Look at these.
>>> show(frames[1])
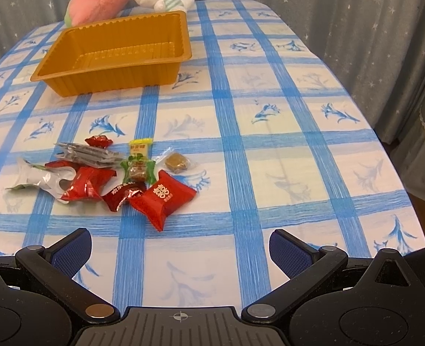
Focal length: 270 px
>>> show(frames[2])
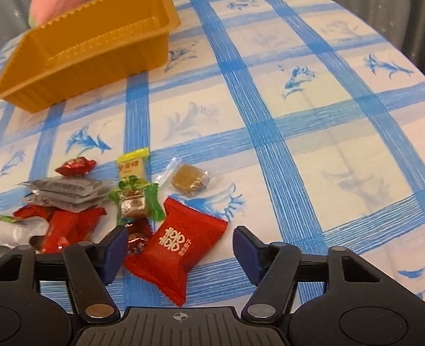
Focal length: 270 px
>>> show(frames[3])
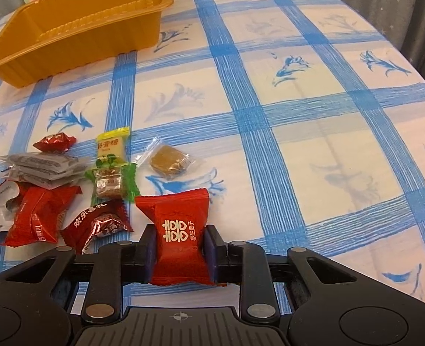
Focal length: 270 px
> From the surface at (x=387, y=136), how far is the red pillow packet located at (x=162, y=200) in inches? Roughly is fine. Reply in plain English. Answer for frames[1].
Going straight from the surface at (x=387, y=136) to the red pillow packet located at (x=162, y=200) covers 60 inches.
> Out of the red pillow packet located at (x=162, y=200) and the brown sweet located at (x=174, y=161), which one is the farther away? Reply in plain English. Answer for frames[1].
Comparing the red pillow packet located at (x=162, y=200) with the brown sweet located at (x=174, y=161), the object at greater depth is the brown sweet.
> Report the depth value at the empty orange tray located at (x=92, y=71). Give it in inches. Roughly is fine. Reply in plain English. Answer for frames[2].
Seen from the camera, the empty orange tray located at (x=92, y=71) lies at a depth of 11 inches.
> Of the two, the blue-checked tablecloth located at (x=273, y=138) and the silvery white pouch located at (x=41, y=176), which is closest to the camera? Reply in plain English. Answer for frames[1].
Depth-wise, of the blue-checked tablecloth located at (x=273, y=138) and the silvery white pouch located at (x=41, y=176), the nearer is the silvery white pouch.
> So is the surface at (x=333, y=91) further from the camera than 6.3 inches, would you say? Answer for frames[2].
Yes
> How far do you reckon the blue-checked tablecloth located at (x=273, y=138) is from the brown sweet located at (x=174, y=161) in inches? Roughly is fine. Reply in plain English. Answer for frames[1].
The actual distance between the blue-checked tablecloth located at (x=273, y=138) and the brown sweet located at (x=174, y=161) is close to 5 inches.
